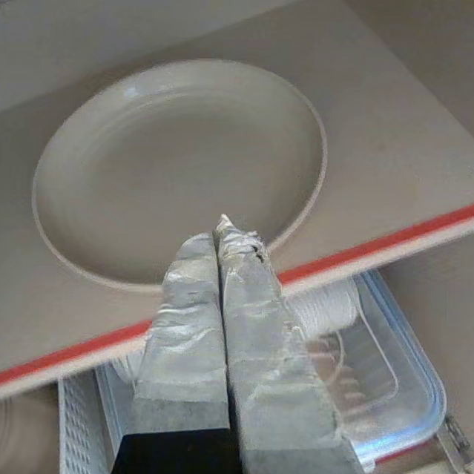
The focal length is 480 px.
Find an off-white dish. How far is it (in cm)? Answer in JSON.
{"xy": [193, 145], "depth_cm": 36.0}
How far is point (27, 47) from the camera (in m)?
0.398
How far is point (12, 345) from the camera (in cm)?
30.5
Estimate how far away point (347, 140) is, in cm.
33.0
